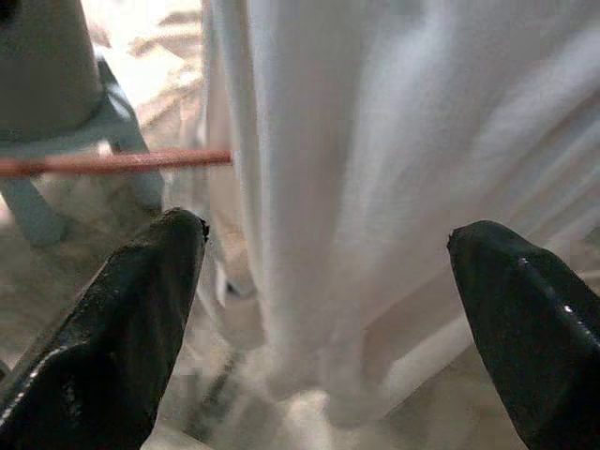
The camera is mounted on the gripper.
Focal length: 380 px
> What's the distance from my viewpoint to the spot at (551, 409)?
Roughly 0.063 metres from the viewpoint.
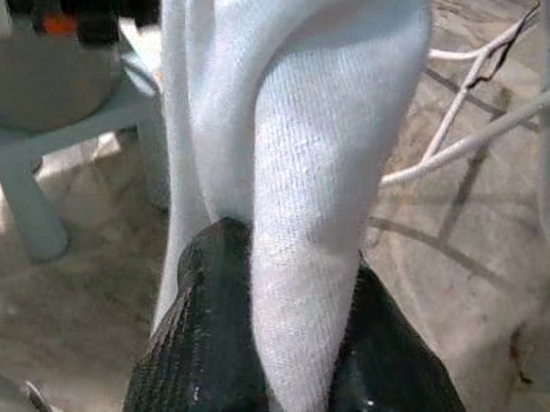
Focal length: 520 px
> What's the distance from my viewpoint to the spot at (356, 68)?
Roughly 0.062 metres from the viewpoint.
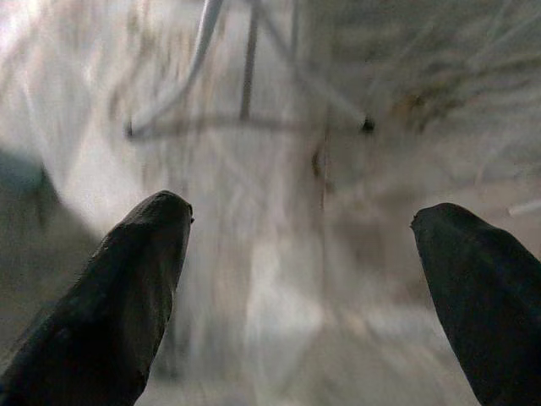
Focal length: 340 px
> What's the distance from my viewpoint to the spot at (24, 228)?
Roughly 0.803 metres from the viewpoint.
